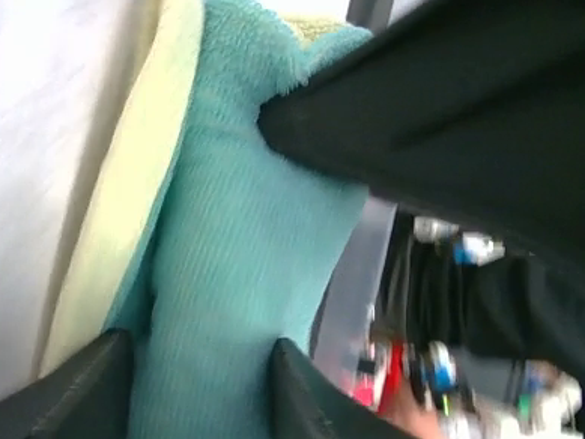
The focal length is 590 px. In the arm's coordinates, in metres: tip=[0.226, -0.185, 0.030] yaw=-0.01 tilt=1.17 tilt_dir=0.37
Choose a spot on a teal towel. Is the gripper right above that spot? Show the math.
Teal towel: pixel (233, 265)
Going straight down, the gripper lands at: (195, 348)
Offset right in the picture ≈ 0.006 m
Offset up in the picture ≈ 0.023 m
Picture right, in the arm's axes = (cos(yaw), sin(yaw)) = (cos(-0.01), sin(-0.01)) = (1.000, -0.010)
Picture up, in the arm's axes = (-sin(yaw), cos(yaw)) = (0.010, 1.000)
Move = offset right × picture right + offset up × picture up = 0.006 × (1.000, -0.010) + 0.023 × (0.010, 1.000) = (0.006, 0.023) m
Goal = tip + move = (0.226, -0.185) + (0.006, 0.023) = (0.232, -0.162) m
Length of the move = √(0.006² + 0.023²) = 0.024 m
Lined up (within 0.02 m)? 0.024 ≥ 0.02, so no
